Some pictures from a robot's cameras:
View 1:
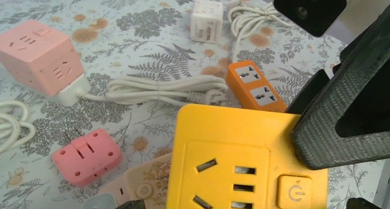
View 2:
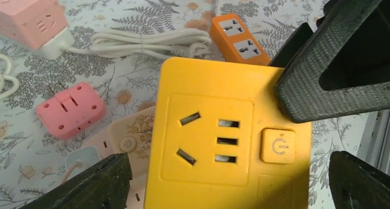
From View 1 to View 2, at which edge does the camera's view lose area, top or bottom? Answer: top
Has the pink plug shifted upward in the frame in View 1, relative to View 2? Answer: no
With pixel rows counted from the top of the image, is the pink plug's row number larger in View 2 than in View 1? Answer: no
